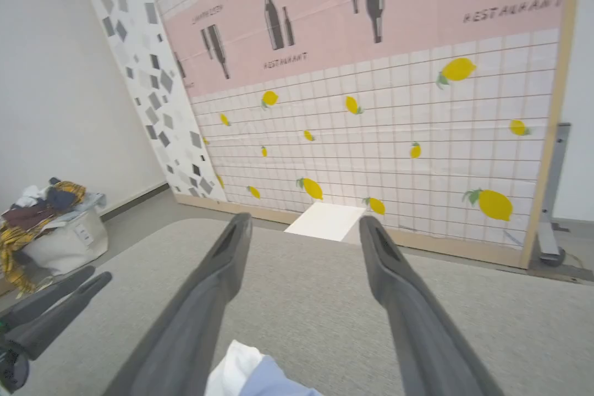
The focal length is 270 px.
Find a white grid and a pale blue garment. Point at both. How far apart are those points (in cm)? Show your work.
White grid: pixel (455, 119), depth ≈ 63.0 cm
Pale blue garment: pixel (271, 378), depth ≈ 23.3 cm
Offset across the image ≈ 52.6 cm
Depth offset = 63.0 - 23.3 = 39.7 cm
Distance = √(offset across the image² + depth offset²) = √(52.6² + 39.7²) = 65.9 cm
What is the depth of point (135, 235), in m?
1.444
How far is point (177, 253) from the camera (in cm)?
51.2
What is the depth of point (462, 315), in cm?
27.0
